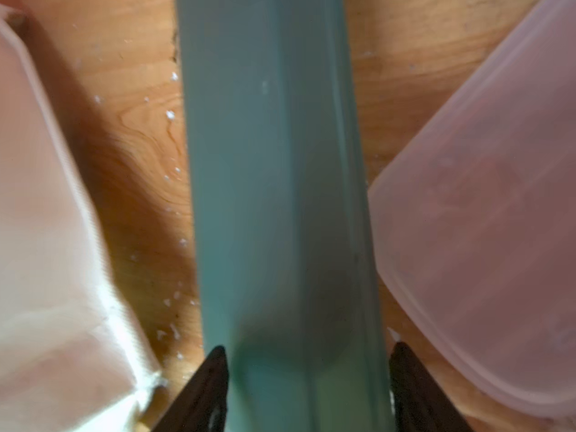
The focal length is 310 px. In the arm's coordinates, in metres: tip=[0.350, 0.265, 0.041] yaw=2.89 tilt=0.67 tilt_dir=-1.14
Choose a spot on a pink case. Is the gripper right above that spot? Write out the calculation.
Pink case: at (564, 215)
Where the gripper would land: (341, 331)
Error right in the image ≈ 0.068 m
Error up in the image ≈ 0.043 m
Image right, in the arm's axes = (cos(yaw), sin(yaw)) = (cos(2.89), sin(2.89)) = (-0.969, 0.249)
Image up, in the arm's axes = (-sin(yaw), cos(yaw)) = (-0.249, -0.969)
Move = error right × image right + error up × image up = 0.068 × (-0.969, 0.249) + 0.043 × (-0.249, -0.969) = (-0.077, -0.025) m
New position = tip + move = (0.350, 0.265) + (-0.077, -0.025) = (0.273, 0.240) m
Distance to move = √((-0.077)² + (-0.025)²) = 0.081 m
Lined up (within 0.02 m)? 0.081 ≥ 0.02, so no
